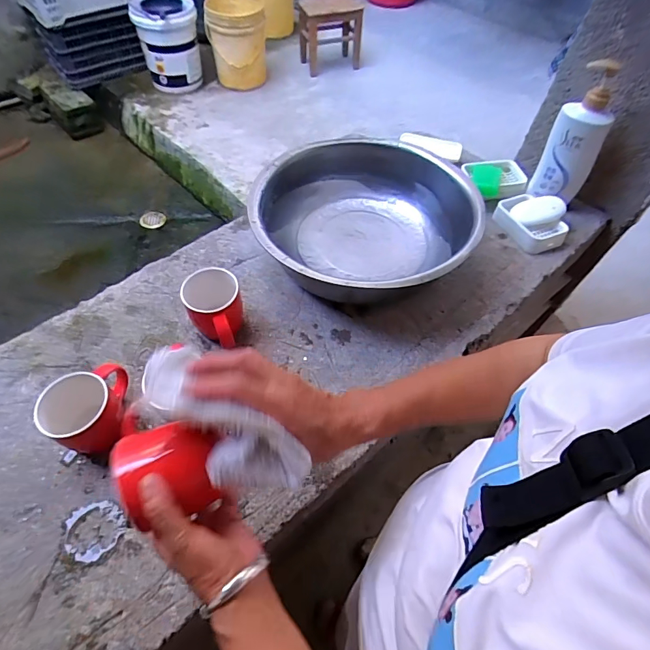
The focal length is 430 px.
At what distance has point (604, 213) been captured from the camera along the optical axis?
83.2cm

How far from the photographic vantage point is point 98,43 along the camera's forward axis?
2.214 meters

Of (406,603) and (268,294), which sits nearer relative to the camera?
(406,603)

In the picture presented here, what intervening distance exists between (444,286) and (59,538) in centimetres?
62.5

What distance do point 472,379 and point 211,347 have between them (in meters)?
0.388

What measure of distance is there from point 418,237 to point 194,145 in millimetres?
1757

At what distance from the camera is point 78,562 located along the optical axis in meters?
0.474

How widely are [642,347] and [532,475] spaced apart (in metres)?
0.100

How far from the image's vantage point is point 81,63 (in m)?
2.286

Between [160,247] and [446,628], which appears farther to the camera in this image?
[160,247]

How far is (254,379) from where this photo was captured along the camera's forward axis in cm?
33.9

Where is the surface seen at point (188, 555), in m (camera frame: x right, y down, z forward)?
(-0.102, 0.171, 0.318)

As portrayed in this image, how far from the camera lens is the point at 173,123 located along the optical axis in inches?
85.10

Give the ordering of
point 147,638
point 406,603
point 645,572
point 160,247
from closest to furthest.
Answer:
point 645,572, point 406,603, point 147,638, point 160,247

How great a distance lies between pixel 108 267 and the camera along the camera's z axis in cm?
184.2

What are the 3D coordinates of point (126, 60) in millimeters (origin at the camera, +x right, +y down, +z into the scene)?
(-1045, -1392, 2241)

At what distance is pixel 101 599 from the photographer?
45.5 centimetres

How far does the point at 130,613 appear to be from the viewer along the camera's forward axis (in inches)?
17.70

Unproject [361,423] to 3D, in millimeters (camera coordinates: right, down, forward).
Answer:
(31, 84, 366)

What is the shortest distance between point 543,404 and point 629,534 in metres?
0.101

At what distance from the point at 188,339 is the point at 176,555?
365mm

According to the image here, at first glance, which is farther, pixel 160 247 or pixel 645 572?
pixel 160 247

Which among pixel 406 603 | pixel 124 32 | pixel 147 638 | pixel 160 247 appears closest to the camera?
pixel 406 603
